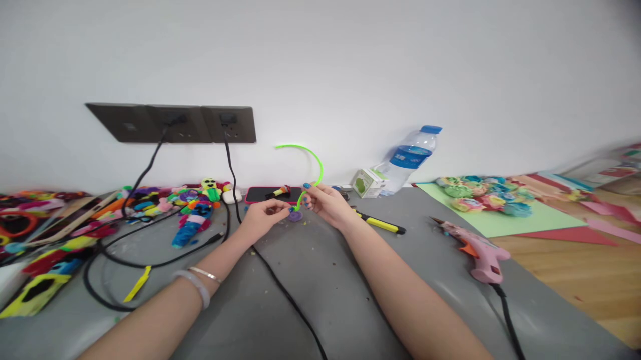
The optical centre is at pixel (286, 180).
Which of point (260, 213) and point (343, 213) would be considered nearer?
point (343, 213)

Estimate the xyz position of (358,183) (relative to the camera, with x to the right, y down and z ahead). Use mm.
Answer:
(195, 10, 422)

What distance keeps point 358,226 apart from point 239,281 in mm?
221

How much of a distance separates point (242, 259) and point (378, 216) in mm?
306

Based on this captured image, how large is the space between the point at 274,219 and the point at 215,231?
13.8 centimetres

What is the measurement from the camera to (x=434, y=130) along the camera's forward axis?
0.303 metres

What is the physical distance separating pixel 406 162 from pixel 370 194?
0.403 feet

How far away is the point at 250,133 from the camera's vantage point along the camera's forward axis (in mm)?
301

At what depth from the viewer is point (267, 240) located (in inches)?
12.05

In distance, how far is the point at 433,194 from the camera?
448 mm

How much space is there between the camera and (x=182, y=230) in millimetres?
297

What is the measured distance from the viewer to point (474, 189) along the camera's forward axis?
1.402 ft

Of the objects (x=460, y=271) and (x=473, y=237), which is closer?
(x=460, y=271)

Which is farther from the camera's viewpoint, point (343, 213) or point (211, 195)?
point (211, 195)

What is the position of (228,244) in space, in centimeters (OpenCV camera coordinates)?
(-9.3, 13.5, 24.8)

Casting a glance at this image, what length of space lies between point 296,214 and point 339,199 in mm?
119

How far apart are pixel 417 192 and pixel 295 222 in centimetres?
38.9

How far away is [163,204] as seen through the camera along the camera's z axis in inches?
13.36

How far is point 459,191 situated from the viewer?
0.419m

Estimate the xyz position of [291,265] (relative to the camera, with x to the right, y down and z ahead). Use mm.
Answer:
(7, 192, 267)

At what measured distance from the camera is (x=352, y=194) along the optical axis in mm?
424
